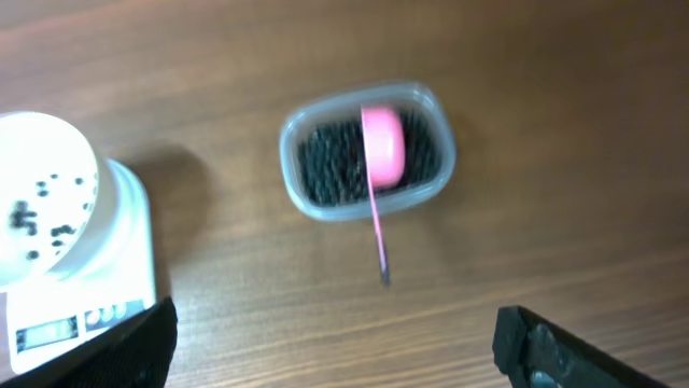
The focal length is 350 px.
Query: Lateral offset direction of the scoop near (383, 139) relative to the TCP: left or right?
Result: Right
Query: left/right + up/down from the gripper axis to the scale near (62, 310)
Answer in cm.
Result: Left by 29.0cm / down by 18.9cm
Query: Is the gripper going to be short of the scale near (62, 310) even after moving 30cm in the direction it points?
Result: No
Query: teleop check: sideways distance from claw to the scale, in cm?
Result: Left by 29.0cm
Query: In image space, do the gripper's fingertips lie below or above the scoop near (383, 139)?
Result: Below
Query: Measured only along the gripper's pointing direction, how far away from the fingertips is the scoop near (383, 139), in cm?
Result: 22.0cm
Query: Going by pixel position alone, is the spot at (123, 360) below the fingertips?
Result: Yes
